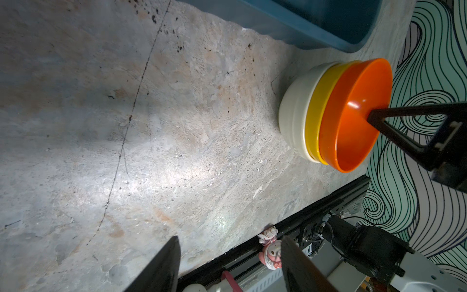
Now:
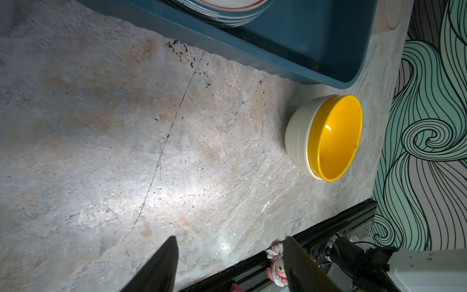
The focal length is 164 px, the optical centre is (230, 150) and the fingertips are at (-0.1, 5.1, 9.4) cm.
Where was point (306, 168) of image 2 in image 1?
[302, 151]
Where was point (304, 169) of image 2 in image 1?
[300, 152]
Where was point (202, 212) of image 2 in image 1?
[184, 204]
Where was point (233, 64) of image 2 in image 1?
[212, 20]
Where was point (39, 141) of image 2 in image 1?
out of view
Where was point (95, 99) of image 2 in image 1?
[8, 69]
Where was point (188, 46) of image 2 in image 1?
out of view
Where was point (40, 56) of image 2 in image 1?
out of view
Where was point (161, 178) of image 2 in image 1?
[128, 171]
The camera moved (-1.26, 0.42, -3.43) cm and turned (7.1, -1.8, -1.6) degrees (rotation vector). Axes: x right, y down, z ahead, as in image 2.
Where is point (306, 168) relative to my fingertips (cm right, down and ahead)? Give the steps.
Match in image 1: (302, 151)
Lens distortion: small
With the camera's turn undone = (302, 151) rotated by (-7.1, 1.8, 1.6) degrees = (309, 174)
Shift in y = 174 - 168 = 6 px, too small to triangulate
Depth ≈ 22.4 cm
Right of the camera ≈ 10.4 cm
Down from the camera ≈ 2.3 cm
From the fingertips = (right, down, depth) - fingertips = (10.4, 2.3, 22.4) - (-0.1, 5.1, 9.4) = (10.5, -2.8, 13.0) cm
Between the fingers? no
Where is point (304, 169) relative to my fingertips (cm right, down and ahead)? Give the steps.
Match in image 1: (300, 152)
Lens distortion: small
With the camera's turn undone = (300, 152) rotated by (-7.1, 1.8, 1.6) degrees = (307, 175)
Shift in y = 175 - 169 = 6 px, too small to triangulate
Depth ≈ 22.9 cm
Right of the camera ≈ 10.4 cm
Down from the camera ≈ 2.5 cm
From the fingertips = (right, down, depth) - fingertips = (10.4, 2.5, 22.9) - (-0.1, 5.1, 9.4) = (10.5, -2.6, 13.5) cm
Between the fingers? no
